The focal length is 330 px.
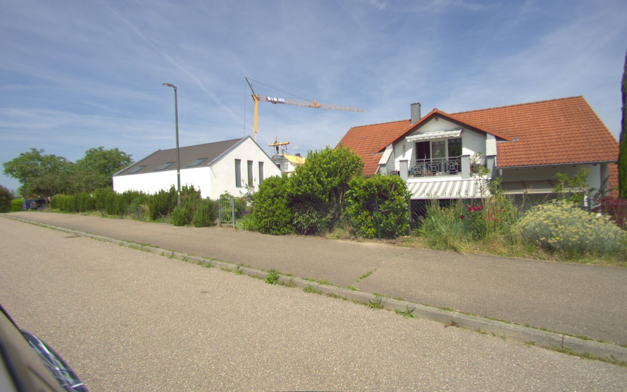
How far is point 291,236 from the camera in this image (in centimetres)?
1014

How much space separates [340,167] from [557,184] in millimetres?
8452

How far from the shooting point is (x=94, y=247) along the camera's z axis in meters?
10.4

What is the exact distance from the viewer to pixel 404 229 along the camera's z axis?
9.60 metres

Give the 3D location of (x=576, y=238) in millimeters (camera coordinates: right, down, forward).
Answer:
(4731, 741, 5746)

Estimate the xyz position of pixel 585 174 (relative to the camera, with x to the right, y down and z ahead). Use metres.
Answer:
(11.78, -0.84, 13.86)

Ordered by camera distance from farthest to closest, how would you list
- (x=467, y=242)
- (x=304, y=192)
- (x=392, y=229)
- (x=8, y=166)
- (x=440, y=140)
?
(x=8, y=166)
(x=440, y=140)
(x=304, y=192)
(x=392, y=229)
(x=467, y=242)

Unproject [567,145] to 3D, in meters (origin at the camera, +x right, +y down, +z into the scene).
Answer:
(10.75, -1.98, 13.55)

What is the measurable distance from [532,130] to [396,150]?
6444 mm

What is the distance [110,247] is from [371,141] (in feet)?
49.6

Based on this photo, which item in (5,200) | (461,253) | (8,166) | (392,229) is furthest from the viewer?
(5,200)

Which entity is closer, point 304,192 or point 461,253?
point 461,253

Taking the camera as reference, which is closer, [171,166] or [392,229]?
[392,229]

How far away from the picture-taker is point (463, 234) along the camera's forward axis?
748 cm

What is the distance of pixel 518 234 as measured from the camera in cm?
648

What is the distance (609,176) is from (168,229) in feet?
57.9

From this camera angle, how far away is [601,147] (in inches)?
504

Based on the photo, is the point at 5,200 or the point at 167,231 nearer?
the point at 167,231

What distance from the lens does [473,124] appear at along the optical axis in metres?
16.1

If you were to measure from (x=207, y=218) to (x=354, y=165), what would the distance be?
6610 millimetres

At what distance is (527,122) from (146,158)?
32.6 metres

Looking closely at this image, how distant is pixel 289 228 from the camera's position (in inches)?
405

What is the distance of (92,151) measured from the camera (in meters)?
48.6
